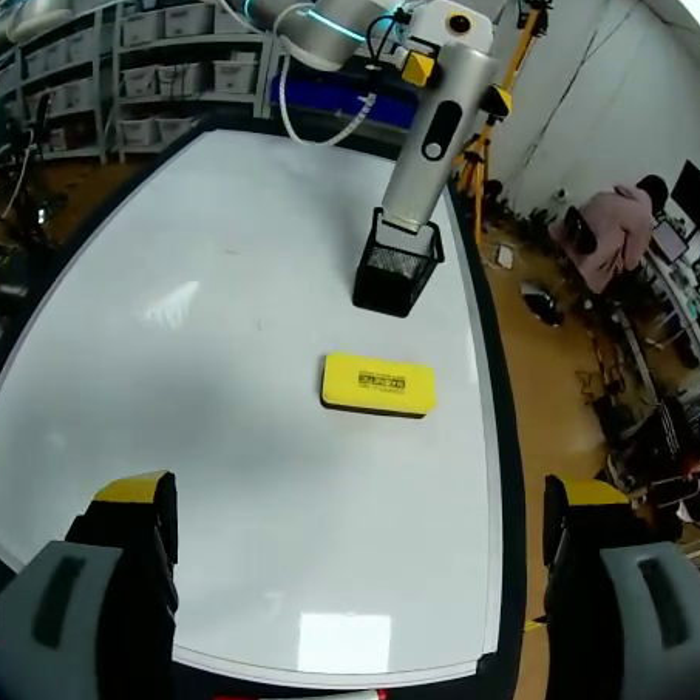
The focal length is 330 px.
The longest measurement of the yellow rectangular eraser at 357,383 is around 0.108 m.
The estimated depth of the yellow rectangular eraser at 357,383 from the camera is 0.298 m.
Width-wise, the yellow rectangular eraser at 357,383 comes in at 0.051 m.
